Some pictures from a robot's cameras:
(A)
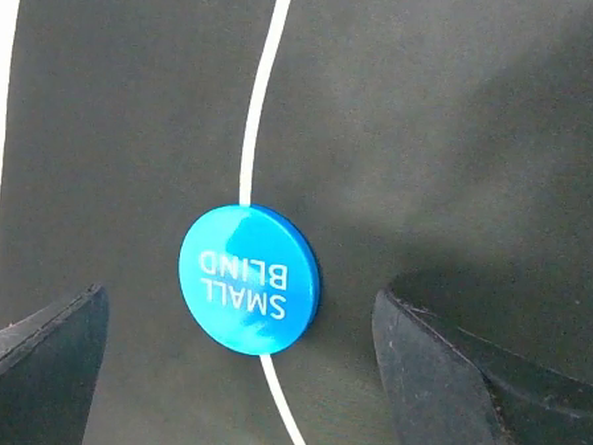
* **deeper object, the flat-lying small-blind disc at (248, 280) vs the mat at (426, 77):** flat-lying small-blind disc
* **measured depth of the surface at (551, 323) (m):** 0.14
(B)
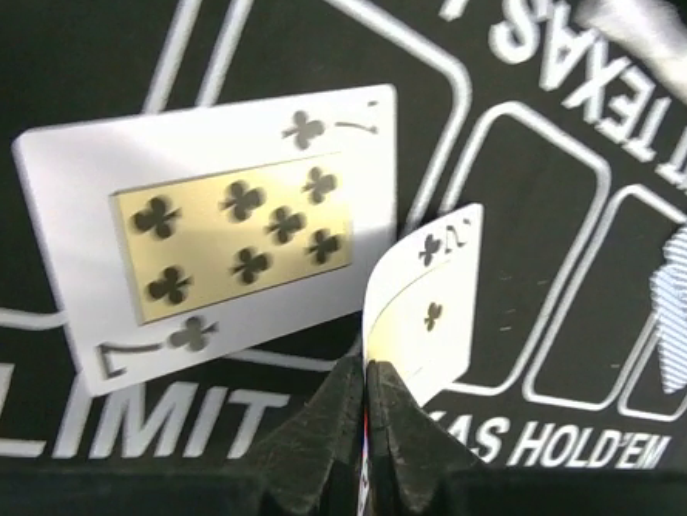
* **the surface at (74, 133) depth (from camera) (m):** 0.13
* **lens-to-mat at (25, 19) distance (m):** 0.11
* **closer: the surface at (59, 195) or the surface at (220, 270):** surface at (59, 195)
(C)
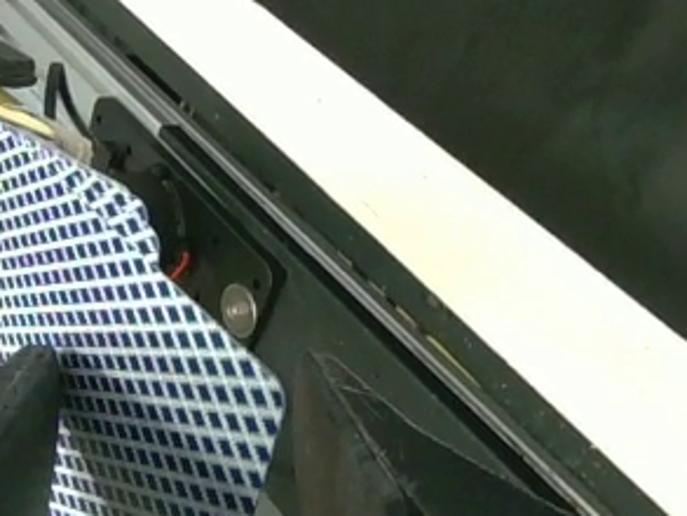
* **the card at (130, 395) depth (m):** 0.13
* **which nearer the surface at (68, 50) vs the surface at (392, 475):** surface at (392, 475)
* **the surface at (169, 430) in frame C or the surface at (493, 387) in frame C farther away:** surface at (493, 387) in frame C
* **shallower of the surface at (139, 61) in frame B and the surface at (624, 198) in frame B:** surface at (139, 61) in frame B
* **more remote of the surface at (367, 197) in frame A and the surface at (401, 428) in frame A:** surface at (367, 197) in frame A
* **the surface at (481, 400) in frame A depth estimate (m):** 0.08
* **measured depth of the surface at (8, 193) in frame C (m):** 0.14
